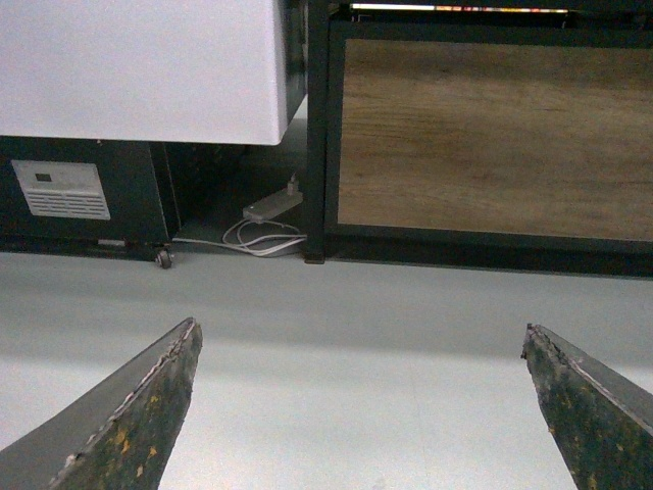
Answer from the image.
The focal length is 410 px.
the point at (x=135, y=414) vs the point at (x=395, y=222) farther ... The point at (x=395, y=222)
farthest of the point at (x=547, y=77) and the point at (x=373, y=190) ... The point at (x=373, y=190)
more distant: the point at (x=501, y=133) or the point at (x=166, y=211) ... The point at (x=166, y=211)
depth reading for the point at (x=547, y=201) ... 37 inches
the point at (x=135, y=414) to the point at (x=547, y=77) straight line ... 37 inches
